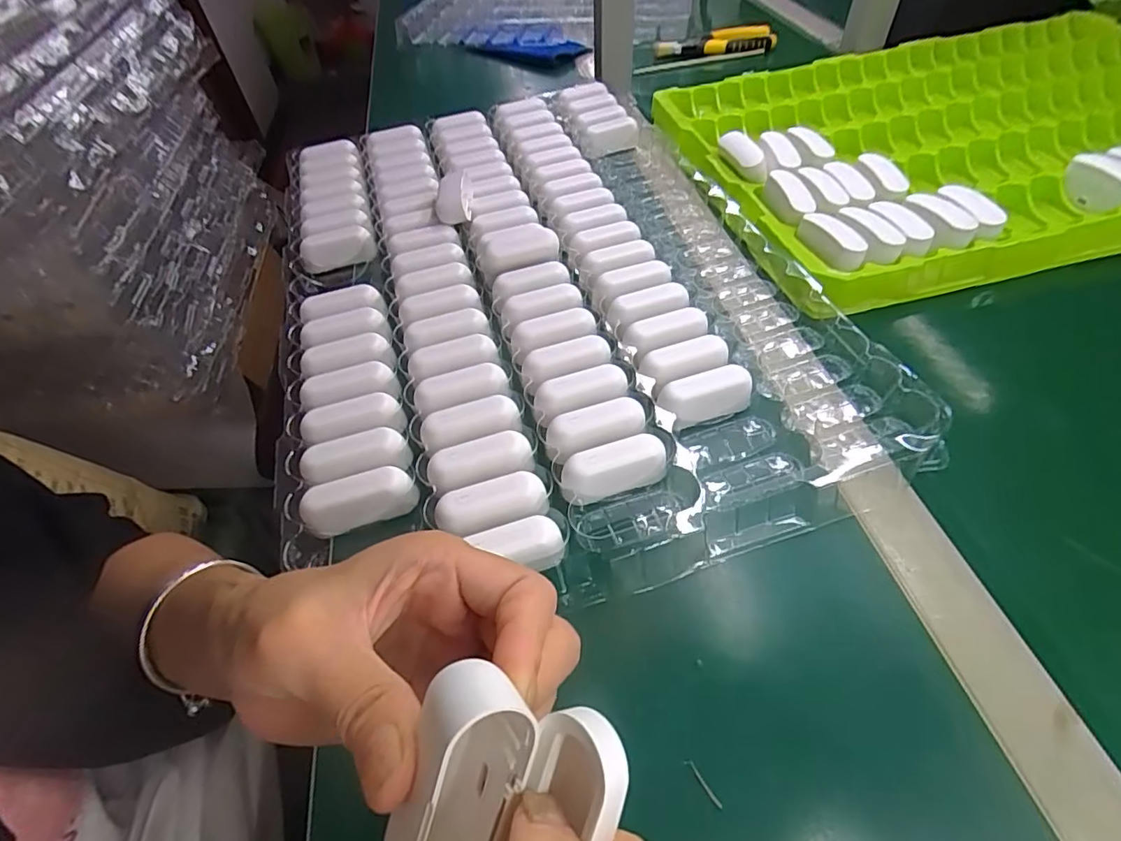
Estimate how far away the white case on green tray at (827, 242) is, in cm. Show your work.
Endpoints: (802, 218), (863, 265)
Real size ≈ 6.0 cm
Size in pixels = √((863 − 802)² + (265 − 218)²) = 77 px
Focal length ≈ 530 px
Depth = focal length × real size ÷ size in pixels = 530 × 6.0 ÷ 77 = 41.3 cm
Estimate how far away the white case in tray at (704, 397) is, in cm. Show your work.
Endpoints: (657, 405), (751, 377)
Real size ≈ 6.4 cm
Size in pixels = √((751 − 657)² + (405 − 377)²) = 98 px
Depth = focal length × real size ÷ size in pixels = 530 × 6.4 ÷ 98 = 34.6 cm
